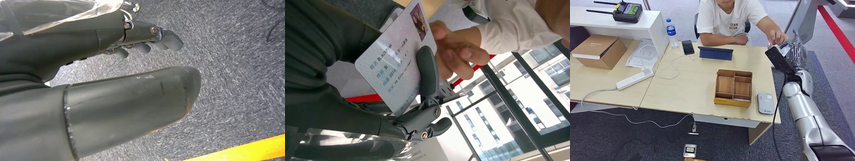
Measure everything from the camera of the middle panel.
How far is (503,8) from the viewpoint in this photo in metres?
0.620

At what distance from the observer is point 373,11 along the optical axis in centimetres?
118.5

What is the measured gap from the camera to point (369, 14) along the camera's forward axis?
3.883 ft

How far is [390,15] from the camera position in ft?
4.158

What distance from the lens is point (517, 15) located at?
1.902ft

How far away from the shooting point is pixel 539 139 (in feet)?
6.301

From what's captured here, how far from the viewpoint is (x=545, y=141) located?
6.211ft
